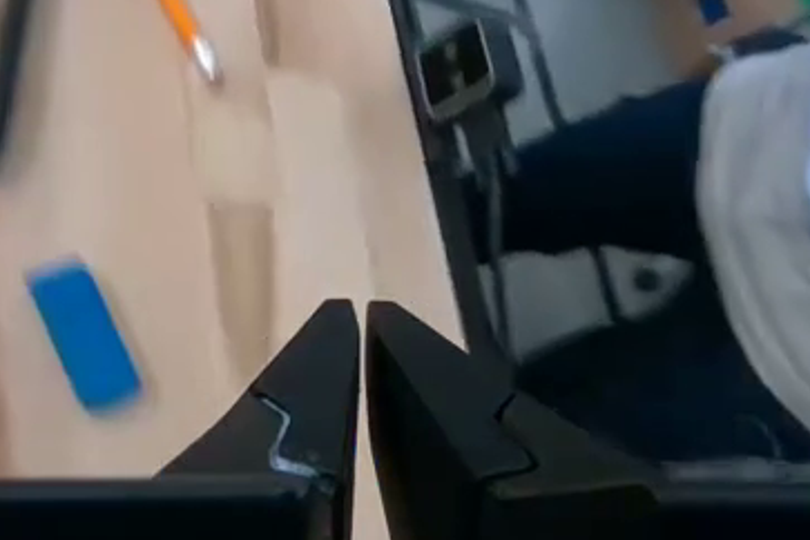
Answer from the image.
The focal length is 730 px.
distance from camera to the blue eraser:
25 centimetres.
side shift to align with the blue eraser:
Left by 9 centimetres.
